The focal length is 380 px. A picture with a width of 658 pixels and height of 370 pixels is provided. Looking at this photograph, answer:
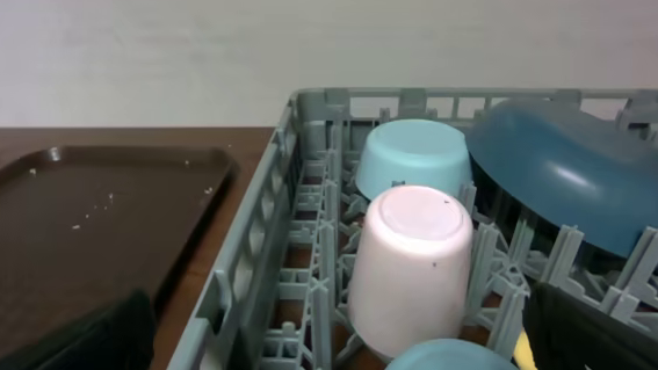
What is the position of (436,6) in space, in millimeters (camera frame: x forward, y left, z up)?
(518, -150, 249)

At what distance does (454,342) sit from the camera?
0.436ft

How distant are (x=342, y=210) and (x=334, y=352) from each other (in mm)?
170

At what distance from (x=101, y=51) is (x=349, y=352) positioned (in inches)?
22.54

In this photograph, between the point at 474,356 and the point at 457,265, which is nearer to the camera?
the point at 474,356

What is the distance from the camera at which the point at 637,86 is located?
56.2 cm

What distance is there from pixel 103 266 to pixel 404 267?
29.1 cm

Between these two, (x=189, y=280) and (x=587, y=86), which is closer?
(x=189, y=280)

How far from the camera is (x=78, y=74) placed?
1.931ft

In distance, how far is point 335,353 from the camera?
0.862 feet

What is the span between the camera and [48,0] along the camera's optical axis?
535 mm

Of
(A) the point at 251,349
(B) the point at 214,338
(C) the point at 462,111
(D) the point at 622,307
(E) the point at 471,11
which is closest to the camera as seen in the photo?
(B) the point at 214,338

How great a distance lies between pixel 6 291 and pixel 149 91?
1.207 ft

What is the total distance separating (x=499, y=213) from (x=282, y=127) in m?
0.224

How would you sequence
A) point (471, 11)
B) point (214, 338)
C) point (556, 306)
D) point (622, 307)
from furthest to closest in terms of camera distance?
point (471, 11) → point (622, 307) → point (214, 338) → point (556, 306)

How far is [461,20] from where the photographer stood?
1.722ft

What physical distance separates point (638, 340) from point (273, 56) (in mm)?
560

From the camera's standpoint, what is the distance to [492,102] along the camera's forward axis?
0.463 metres

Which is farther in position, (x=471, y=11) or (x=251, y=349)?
(x=471, y=11)

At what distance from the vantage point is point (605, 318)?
0.073 meters

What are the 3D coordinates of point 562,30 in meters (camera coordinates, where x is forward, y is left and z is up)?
(0.526, -0.332, 0.220)

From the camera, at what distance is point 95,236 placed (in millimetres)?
381

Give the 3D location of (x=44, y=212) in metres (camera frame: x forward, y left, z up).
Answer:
(0.416, 0.315, -0.031)
